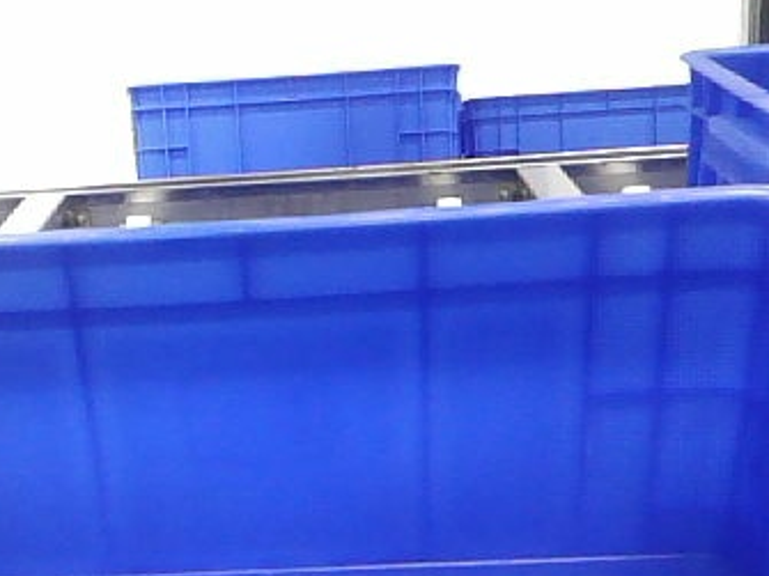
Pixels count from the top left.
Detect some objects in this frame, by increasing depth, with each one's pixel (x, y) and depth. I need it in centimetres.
- blue plastic bin: [354, 118], 132.9 cm
- blue plastic bin: [639, 115], 157.9 cm

